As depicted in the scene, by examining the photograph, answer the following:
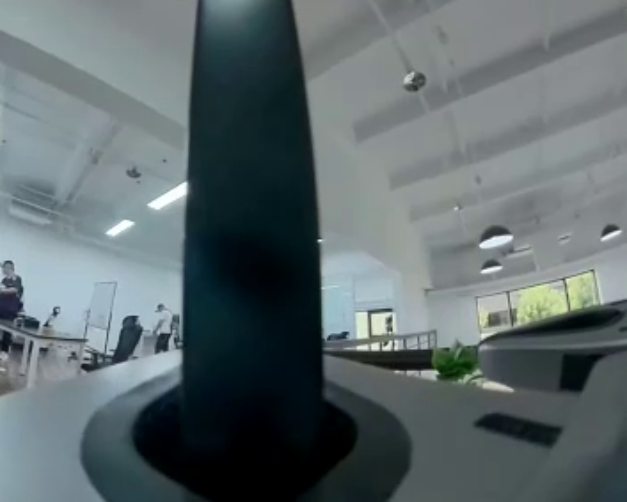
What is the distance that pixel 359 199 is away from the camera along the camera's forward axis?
147.27 inches

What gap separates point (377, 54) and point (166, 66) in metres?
2.314

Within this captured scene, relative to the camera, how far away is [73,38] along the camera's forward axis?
70.0cm

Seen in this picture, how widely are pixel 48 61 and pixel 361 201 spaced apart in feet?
12.017

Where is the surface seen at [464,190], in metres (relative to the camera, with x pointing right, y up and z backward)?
(3.144, 1.134, -5.412)

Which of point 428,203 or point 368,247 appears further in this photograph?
point 428,203

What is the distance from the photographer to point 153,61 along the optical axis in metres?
1.125

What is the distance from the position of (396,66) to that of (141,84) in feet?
9.253

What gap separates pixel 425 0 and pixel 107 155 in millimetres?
4479

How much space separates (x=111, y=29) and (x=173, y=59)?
437 millimetres

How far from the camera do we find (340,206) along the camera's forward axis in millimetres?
3119

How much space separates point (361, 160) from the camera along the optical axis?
4132 millimetres

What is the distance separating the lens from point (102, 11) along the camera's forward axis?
2.667 ft

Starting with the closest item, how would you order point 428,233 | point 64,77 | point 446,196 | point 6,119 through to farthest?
1. point 64,77
2. point 6,119
3. point 446,196
4. point 428,233

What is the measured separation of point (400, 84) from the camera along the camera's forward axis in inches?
118.75

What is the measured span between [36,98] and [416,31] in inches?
177.14

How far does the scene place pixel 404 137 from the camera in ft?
13.014

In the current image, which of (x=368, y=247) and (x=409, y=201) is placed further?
(x=409, y=201)

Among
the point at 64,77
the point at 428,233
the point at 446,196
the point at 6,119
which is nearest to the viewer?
the point at 64,77

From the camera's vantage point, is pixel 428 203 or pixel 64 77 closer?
pixel 64 77

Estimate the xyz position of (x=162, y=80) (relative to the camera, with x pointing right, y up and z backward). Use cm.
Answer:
(-82.5, 99.2, -117.5)

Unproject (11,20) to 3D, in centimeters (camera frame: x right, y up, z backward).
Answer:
(-127.6, 103.5, -40.9)

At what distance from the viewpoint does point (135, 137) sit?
2.909 metres
